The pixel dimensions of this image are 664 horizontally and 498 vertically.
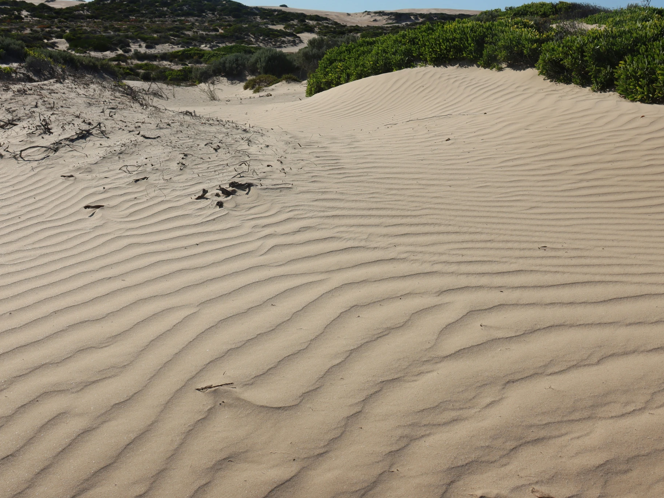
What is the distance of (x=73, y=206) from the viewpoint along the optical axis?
13.7 feet

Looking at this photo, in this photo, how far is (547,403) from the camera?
220 cm

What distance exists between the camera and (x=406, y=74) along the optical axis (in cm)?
1037

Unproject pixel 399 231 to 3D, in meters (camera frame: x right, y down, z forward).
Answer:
(0.51, -0.13, 3.77)

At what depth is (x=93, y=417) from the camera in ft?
6.86

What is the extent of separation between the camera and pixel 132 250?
11.2ft

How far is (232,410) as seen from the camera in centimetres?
215

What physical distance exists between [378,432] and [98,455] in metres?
1.14

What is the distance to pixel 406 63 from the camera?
39.1 ft

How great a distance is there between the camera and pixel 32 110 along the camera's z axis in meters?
6.73

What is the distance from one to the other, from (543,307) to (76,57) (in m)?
17.3

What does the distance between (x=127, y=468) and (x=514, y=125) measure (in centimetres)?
653

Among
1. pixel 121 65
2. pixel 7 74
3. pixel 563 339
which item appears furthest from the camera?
pixel 121 65

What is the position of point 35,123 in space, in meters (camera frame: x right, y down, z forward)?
(-3.94, -1.66, 6.24)

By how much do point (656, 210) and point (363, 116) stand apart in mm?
5506

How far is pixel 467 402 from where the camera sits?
221 centimetres

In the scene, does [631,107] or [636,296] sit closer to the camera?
[636,296]

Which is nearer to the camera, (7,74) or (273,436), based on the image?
(273,436)

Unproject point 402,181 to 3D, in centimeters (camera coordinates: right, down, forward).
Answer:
(71, -68, 497)

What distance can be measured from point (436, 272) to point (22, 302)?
2566 millimetres

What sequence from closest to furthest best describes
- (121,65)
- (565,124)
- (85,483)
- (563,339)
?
(85,483) < (563,339) < (565,124) < (121,65)

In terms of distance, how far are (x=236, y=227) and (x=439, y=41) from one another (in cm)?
888

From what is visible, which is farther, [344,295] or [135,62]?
[135,62]
